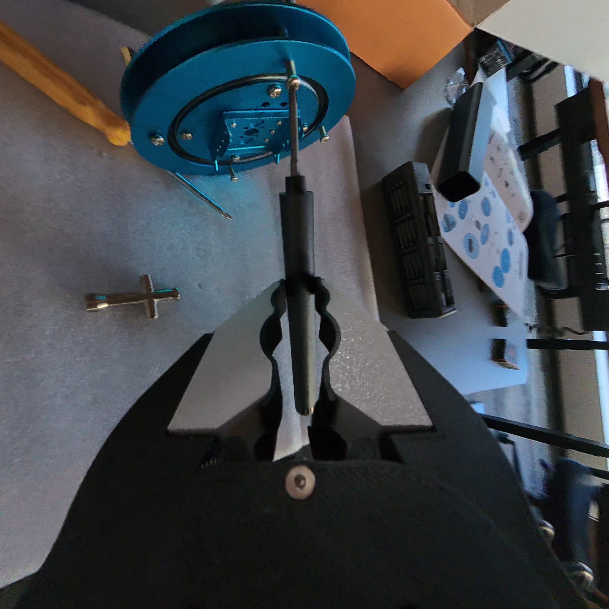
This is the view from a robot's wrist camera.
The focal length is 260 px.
Q1. Which one is farther, camera-wise: the spot at (605, 314) or the spot at (148, 215)? Reply in plain English.
A1. Of the two, the spot at (605, 314) and the spot at (148, 215), the farther is the spot at (605, 314).

Q2. Which one is farther, camera-wise: the spot at (517, 168) or the spot at (200, 229)? Reply in plain English.
A2. Of the two, the spot at (517, 168) and the spot at (200, 229), the farther is the spot at (517, 168).

Q3. Which one is farther, camera-wise: the spot at (75, 328) or the spot at (238, 389)? Reply in plain English.
A3. Of the two, the spot at (75, 328) and the spot at (238, 389), the farther is the spot at (75, 328).

